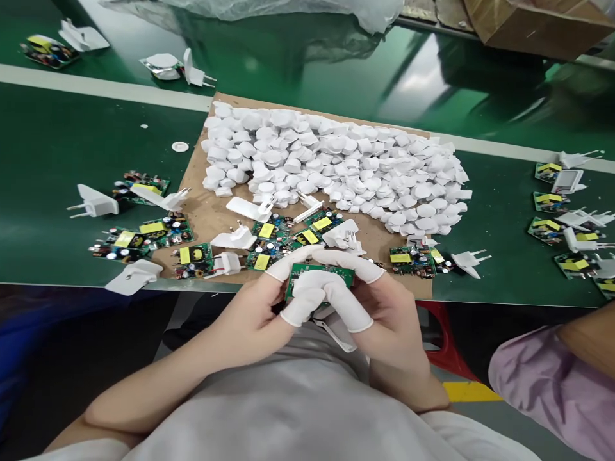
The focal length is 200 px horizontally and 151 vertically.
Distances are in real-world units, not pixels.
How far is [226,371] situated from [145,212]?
281 mm

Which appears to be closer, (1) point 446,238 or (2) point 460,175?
(2) point 460,175

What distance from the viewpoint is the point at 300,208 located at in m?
0.291

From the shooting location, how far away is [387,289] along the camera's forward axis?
151 mm

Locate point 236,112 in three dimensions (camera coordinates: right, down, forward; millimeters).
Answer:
(-97, -214, 272)

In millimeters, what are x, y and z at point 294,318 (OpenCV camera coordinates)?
(-10, 87, 149)

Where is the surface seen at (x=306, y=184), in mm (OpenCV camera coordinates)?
(-2, -82, 271)

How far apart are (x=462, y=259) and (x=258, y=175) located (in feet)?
1.042

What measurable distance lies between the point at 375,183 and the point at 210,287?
276 mm

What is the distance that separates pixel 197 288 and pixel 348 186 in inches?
10.33

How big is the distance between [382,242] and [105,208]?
0.362 metres

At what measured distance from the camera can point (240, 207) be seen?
0.240m

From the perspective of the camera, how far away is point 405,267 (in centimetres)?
28.2

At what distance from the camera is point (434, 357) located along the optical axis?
27.92 inches

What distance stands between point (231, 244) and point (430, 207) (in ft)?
0.889

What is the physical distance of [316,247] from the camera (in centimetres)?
18.5

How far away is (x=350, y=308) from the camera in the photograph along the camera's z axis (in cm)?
15.1

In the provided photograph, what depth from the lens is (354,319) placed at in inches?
5.78

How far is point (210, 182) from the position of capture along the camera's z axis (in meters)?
0.251
